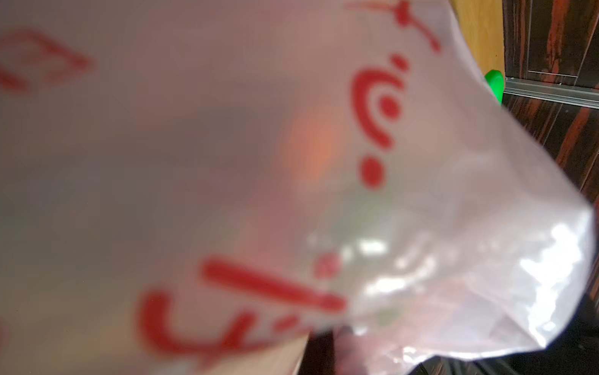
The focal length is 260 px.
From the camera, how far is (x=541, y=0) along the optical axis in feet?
1.443

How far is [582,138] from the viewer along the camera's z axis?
588 millimetres

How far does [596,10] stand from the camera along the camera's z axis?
0.400 m

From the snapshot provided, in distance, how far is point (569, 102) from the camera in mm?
614

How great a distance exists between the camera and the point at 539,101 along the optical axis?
2.178ft

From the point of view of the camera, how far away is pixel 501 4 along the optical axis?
1.474 ft

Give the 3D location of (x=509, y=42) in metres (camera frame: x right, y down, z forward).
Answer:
(0.530, -0.342, 0.573)

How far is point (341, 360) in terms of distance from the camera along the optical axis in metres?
0.062

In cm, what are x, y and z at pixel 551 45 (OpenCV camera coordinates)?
(58.8, -31.1, 51.8)

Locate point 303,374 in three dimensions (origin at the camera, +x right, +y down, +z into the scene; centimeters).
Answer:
(0.1, 3.7, 5.5)

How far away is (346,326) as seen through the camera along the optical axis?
68mm

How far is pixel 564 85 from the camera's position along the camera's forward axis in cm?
60.8
